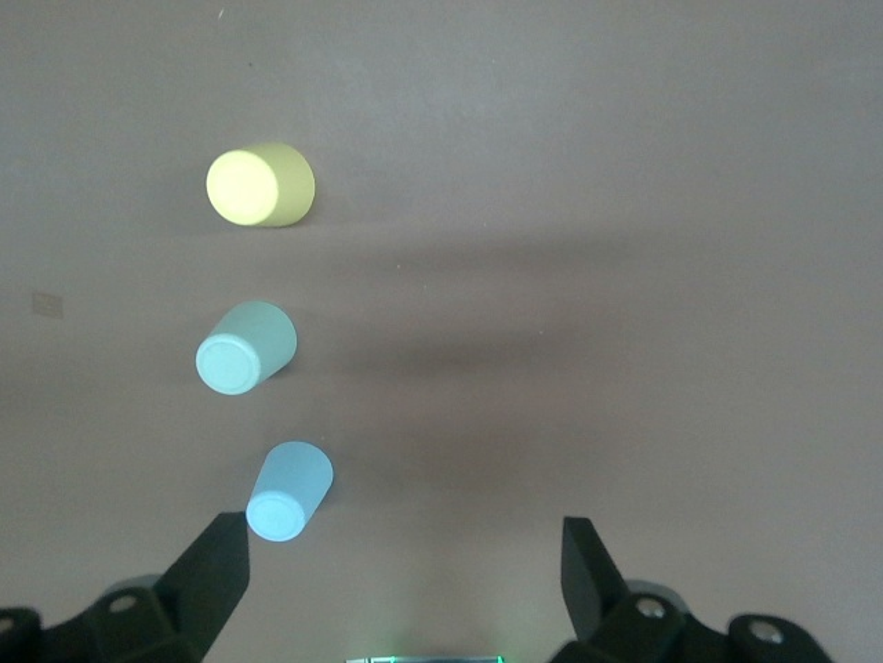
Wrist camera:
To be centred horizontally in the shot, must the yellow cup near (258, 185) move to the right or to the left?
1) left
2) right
2)
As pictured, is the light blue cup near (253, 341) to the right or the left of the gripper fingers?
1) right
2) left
2)
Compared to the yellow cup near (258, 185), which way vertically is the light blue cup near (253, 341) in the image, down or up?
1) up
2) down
2)
